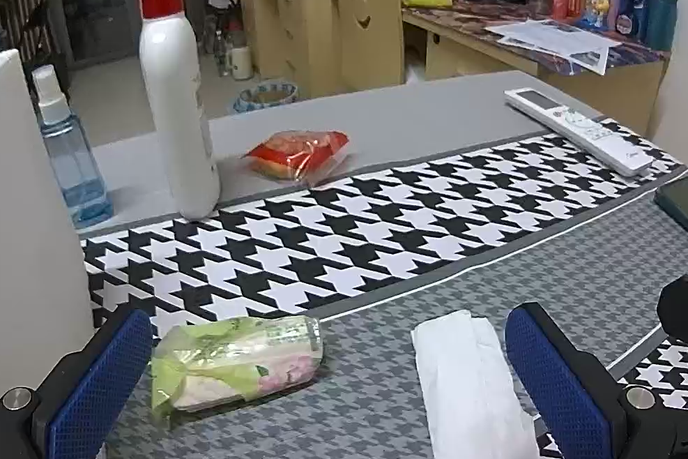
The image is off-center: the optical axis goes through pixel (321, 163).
Prompt: in camera coordinates (x right, y down, z forward), what is the position of the remote? use m.
Response: (0.259, -0.047, 0.369)

Prompt: Suppose the camera sits at the origin with axes x right, y down, z forward. Where, in m, is the red snack packet?
Response: (-0.016, -0.020, 0.338)

